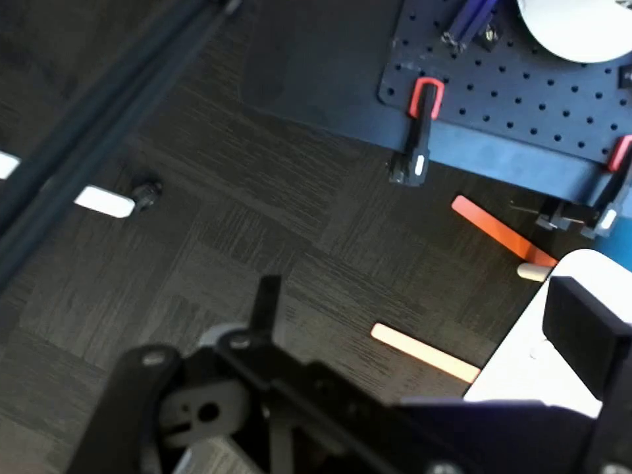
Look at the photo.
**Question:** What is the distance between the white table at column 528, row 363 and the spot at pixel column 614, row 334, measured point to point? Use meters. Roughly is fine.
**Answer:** approx. 0.62 m

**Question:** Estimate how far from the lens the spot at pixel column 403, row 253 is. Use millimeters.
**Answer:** approx. 1310 mm

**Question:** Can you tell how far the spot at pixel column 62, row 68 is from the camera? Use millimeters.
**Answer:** approx. 1278 mm

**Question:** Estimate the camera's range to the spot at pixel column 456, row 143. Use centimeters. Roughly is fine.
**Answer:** approx. 51 cm

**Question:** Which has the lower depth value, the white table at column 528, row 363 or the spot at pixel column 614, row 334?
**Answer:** the spot at pixel column 614, row 334

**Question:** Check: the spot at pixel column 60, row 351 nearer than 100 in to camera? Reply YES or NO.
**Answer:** YES

